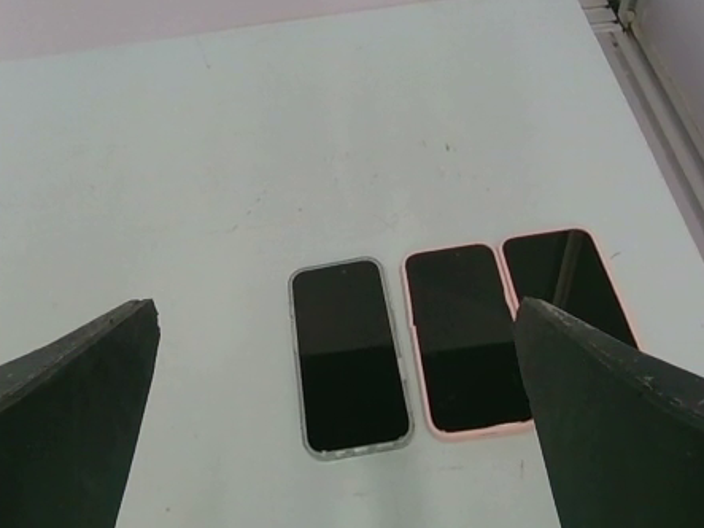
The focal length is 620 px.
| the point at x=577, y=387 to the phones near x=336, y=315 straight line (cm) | 36.2 |
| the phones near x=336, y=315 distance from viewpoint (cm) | 47.2 |
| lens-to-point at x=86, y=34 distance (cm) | 70.1 |
